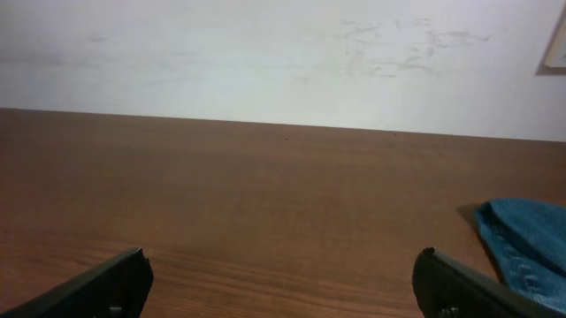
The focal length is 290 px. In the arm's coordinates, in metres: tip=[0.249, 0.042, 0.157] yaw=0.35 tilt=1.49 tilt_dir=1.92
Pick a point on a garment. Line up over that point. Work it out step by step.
Garment: at (522, 224)
Going straight down, the gripper lands: below the picture
Offset right in the picture ≈ 0.267 m
Offset up in the picture ≈ 0.173 m
Picture right, in the arm's axes = (cos(yaw), sin(yaw)) = (cos(0.35), sin(0.35)) = (0.939, 0.343)
Picture up, in the arm's axes = (-sin(yaw), cos(yaw)) = (-0.343, 0.939)
Move = offset right · picture right + offset up · picture up = 0.267 · (0.939, 0.343) + 0.173 · (-0.343, 0.939) = (0.191, 0.254) m
Goal = tip + move = (0.249, 0.042) + (0.191, 0.254) = (0.440, 0.296) m
Distance to move = √(0.191² + 0.254²) = 0.318 m
Lined up before moving (within 0.02 m)? 0.318 ≥ 0.02, so no
